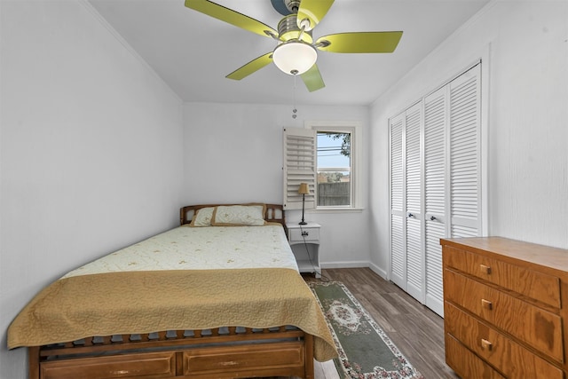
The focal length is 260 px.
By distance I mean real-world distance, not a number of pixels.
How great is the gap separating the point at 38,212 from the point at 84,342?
75 cm

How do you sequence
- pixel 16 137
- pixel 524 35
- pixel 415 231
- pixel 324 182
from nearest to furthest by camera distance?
pixel 16 137 → pixel 524 35 → pixel 415 231 → pixel 324 182

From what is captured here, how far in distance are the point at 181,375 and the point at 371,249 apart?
10.2ft

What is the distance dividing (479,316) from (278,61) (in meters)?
1.92

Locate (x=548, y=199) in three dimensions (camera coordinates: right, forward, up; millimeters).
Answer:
(1485, 1442, -55)

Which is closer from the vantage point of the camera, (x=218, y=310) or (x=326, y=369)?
(x=218, y=310)

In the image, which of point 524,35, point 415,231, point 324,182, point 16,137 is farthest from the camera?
point 324,182

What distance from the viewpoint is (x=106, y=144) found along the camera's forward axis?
6.72ft

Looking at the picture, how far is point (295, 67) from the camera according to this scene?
170 cm

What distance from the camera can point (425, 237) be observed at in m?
2.57

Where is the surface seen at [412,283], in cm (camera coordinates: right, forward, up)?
(140, 280, -103)

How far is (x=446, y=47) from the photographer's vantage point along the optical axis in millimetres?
2225

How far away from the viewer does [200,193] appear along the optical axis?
3.77 metres

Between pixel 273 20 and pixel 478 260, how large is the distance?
81.7 inches

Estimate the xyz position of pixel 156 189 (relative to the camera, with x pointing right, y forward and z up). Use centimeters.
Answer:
(-145, 292, 0)

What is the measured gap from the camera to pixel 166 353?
1.34 m

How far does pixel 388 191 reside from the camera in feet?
11.0

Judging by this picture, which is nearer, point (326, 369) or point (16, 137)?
point (16, 137)

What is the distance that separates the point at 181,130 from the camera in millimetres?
3701

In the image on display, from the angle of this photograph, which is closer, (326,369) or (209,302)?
(209,302)

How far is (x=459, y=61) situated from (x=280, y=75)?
1.67 m

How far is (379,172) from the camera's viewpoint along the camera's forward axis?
142 inches

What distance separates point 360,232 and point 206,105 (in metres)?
3.01
